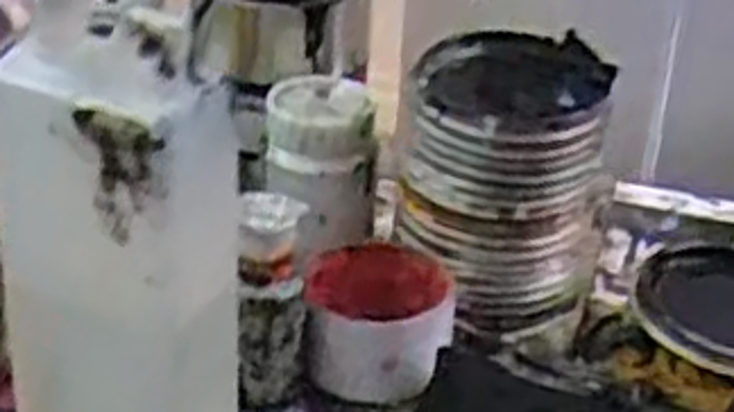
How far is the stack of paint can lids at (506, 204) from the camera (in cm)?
73.9
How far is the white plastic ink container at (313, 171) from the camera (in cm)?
77.7
